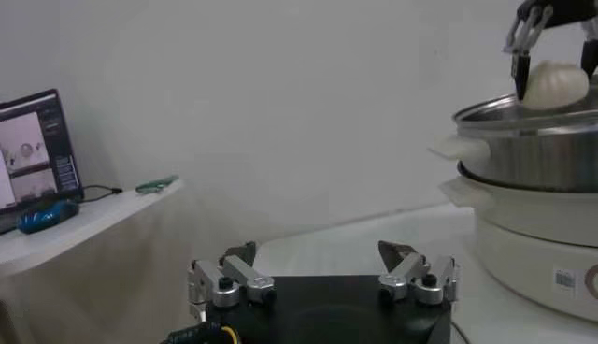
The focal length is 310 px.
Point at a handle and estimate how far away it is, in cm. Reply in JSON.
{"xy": [465, 194], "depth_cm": 37.4}
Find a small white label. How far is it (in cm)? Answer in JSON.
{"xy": [563, 276], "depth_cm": 30.6}
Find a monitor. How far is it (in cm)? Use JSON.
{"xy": [38, 166], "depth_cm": 69.0}
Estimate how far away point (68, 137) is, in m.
0.68
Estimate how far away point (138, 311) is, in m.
0.86
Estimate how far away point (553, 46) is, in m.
0.60
